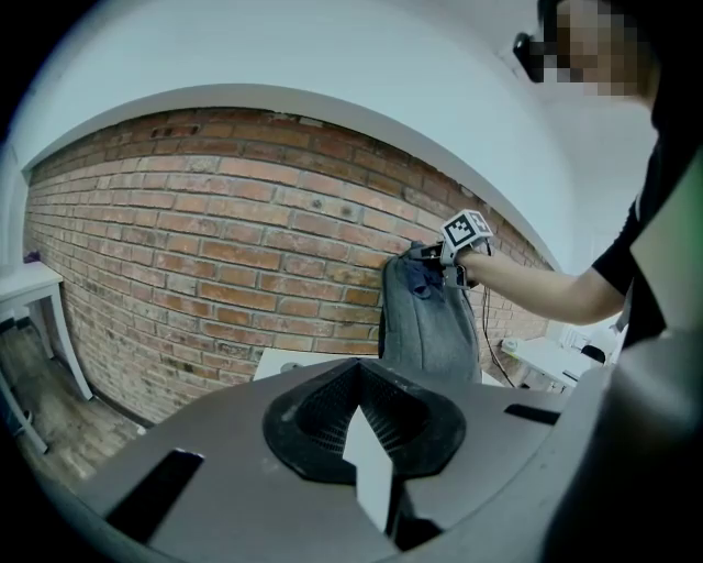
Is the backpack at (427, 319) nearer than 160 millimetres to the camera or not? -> no
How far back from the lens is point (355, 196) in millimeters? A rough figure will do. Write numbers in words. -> four hundred forty-five millimetres
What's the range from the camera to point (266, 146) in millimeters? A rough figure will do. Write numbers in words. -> three hundred fifty-five millimetres
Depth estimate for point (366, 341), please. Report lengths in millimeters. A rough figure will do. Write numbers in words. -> five hundred thirty-four millimetres
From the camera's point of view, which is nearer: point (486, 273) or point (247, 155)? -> point (486, 273)
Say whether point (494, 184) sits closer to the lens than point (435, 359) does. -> no
